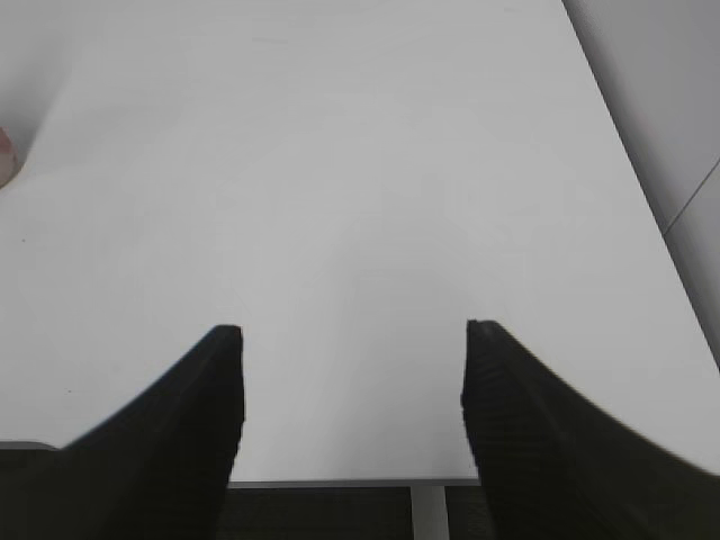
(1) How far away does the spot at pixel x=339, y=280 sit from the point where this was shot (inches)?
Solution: 15.8 inches
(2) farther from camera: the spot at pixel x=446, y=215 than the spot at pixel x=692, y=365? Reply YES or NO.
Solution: YES
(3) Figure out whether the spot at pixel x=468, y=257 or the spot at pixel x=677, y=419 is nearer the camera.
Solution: the spot at pixel x=677, y=419
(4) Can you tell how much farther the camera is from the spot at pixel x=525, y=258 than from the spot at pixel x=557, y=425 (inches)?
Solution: 13.3 inches
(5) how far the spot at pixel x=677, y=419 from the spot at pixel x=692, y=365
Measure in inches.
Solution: 1.7 inches
